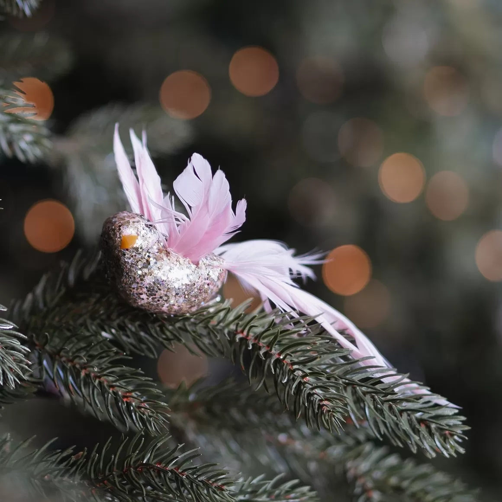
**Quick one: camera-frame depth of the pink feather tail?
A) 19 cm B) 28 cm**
B

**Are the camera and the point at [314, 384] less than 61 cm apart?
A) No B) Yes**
B

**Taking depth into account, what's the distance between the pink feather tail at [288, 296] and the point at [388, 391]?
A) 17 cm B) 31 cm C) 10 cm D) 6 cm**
D

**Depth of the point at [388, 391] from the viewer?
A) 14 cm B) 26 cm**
B

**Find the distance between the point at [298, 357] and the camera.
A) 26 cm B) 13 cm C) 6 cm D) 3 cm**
A

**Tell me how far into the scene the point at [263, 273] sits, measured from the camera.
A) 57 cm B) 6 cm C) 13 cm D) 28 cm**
D

